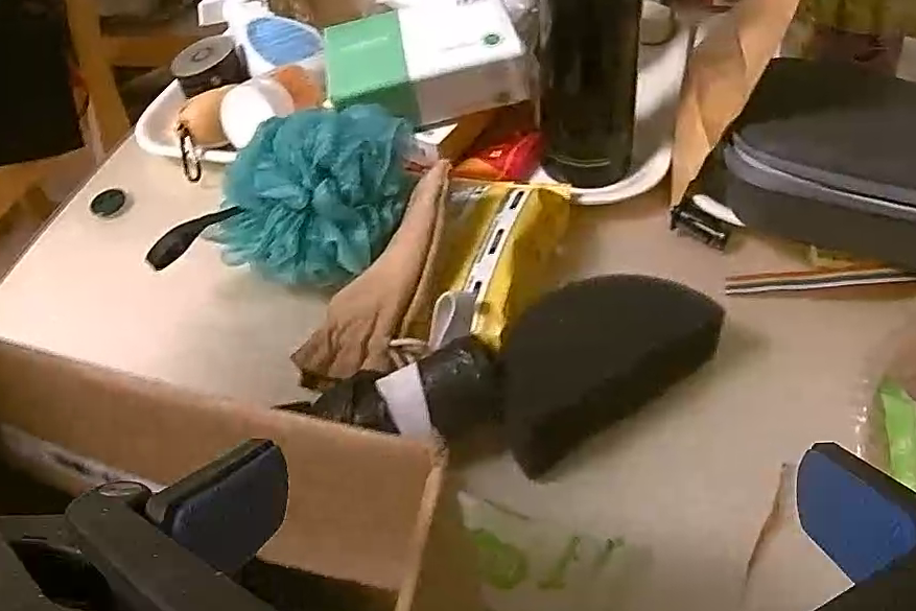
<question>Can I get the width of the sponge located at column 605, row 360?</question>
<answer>It measures about 0.074 m.</answer>
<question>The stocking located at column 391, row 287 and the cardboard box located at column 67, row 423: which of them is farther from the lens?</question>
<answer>The stocking is further.</answer>
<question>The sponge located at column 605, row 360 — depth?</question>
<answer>Maybe 0.377 m.</answer>
